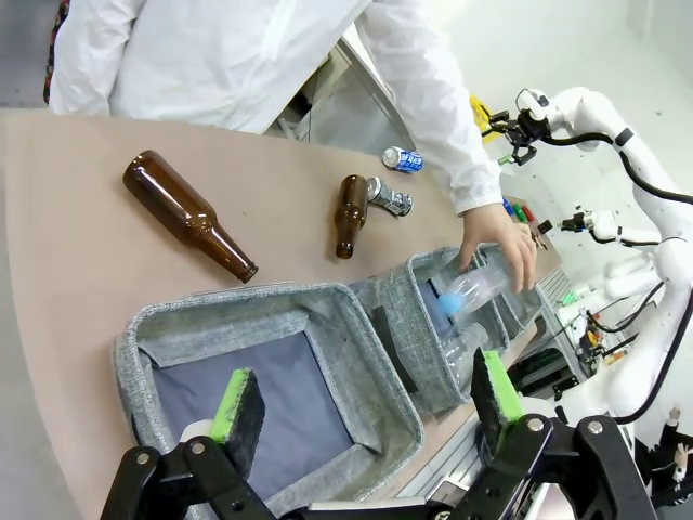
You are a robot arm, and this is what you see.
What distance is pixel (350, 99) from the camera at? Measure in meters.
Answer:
2.195 meters, roughly.
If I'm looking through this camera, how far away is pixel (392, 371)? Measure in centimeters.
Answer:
Roughly 45.0 centimeters.
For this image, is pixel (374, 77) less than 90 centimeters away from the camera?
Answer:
no
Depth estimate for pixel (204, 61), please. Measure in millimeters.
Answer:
469 millimeters, roughly.
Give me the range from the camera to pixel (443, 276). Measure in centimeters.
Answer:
Pixel (443, 276) sits about 75.7 centimeters away.
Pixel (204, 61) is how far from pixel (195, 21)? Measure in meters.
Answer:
It's about 0.066 meters.
